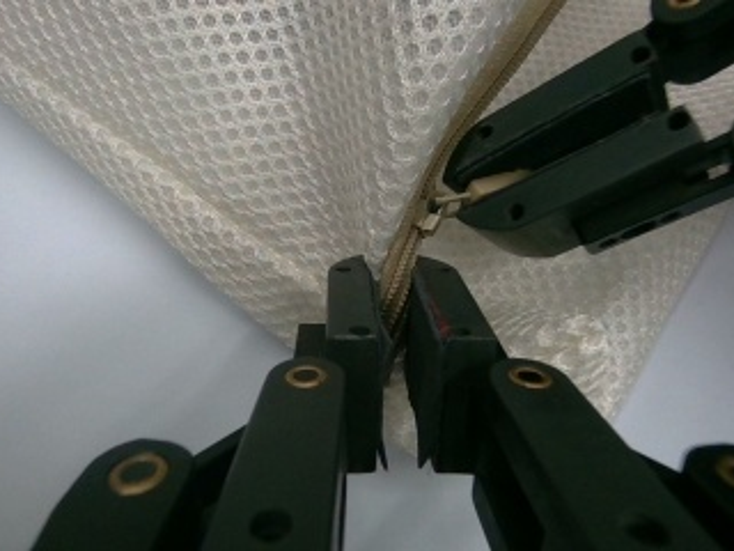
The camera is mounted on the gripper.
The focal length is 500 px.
[request] What is the distance between the camera and the spot at pixel (453, 274)?
A: 9.4 centimetres
B: 2.5 centimetres
C: 4.8 centimetres
[reply] A: 9.4 centimetres
[request] Range to the tan zipper tape at (416, 235)?
A: 9.7 centimetres
B: 20.7 centimetres
C: 4.5 centimetres
[reply] A: 9.7 centimetres
[request] Kindly provide the distance between the spot at pixel (453, 274) and the tan zipper tape at (416, 235).
[reply] 1.0 centimetres
[request] Could you estimate how far the spot at pixel (709, 191) is from the camera?
A: 2.6 centimetres
B: 8.7 centimetres
C: 4.7 centimetres
[reply] B: 8.7 centimetres
[request] Need depth of the spot at pixel (416, 83) from the camera.
A: 3.3 centimetres
B: 8.3 centimetres
C: 5.2 centimetres
[reply] B: 8.3 centimetres
[request] Measure how far the spot at pixel (709, 191) and the spot at pixel (411, 338) are from each other.
A: 5.6 centimetres
B: 8.3 centimetres
C: 2.6 centimetres
D: 3.8 centimetres
[reply] A: 5.6 centimetres
[request] camera to the spot at pixel (411, 338) distance pls
A: 9.2 centimetres
B: 17.1 centimetres
C: 4.9 centimetres
D: 2.6 centimetres
[reply] A: 9.2 centimetres
